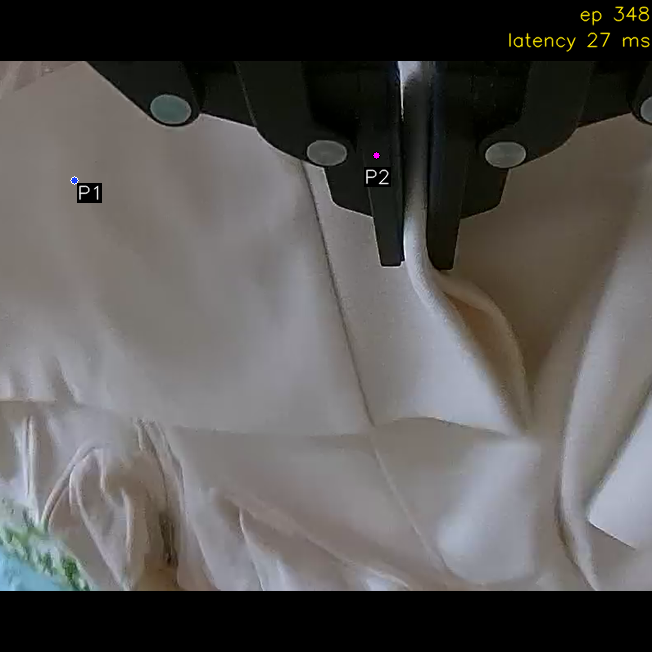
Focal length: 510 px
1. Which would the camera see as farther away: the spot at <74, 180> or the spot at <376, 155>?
The spot at <74, 180>.
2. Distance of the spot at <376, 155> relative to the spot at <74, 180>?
Roughly 15.3 cm.
